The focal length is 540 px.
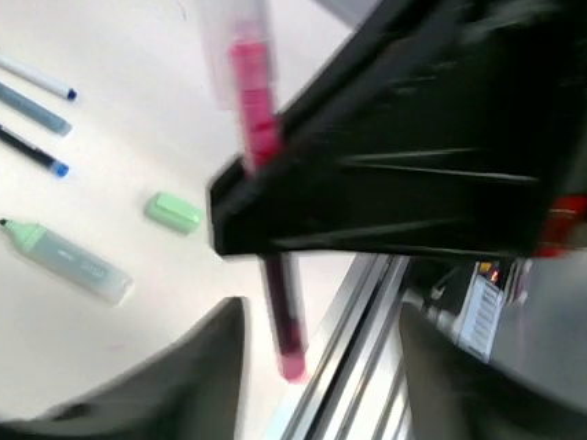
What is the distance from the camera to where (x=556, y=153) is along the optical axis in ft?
0.396

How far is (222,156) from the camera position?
52.6cm

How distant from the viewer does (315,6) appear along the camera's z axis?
71.3 centimetres

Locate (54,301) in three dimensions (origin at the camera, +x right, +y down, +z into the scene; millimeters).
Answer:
(-172, 60, 397)

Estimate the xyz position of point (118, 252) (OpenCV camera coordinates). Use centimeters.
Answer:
(-13.8, 2.6, 43.6)

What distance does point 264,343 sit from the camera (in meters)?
0.445

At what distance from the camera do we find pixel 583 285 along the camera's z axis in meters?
0.646

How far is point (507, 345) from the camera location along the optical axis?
547 millimetres

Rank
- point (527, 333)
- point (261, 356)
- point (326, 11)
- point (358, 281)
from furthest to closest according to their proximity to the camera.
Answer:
1. point (326, 11)
2. point (527, 333)
3. point (358, 281)
4. point (261, 356)

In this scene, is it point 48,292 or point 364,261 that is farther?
point 364,261

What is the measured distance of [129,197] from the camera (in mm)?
465

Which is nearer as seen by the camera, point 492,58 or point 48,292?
point 492,58

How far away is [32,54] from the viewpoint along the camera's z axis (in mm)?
500

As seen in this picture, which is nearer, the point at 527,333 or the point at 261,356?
the point at 261,356

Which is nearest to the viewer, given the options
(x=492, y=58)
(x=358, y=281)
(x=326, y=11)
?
(x=492, y=58)

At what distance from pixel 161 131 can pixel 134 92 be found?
48mm

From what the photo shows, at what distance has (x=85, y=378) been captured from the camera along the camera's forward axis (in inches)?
14.92

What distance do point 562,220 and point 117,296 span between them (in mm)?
353

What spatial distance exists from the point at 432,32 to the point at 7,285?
369 millimetres

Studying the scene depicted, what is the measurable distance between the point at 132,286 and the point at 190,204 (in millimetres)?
86

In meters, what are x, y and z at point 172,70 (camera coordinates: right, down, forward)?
(-0.121, -0.149, 0.556)

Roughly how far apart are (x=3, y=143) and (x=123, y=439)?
1.446 feet

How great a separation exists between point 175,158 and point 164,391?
0.428 meters
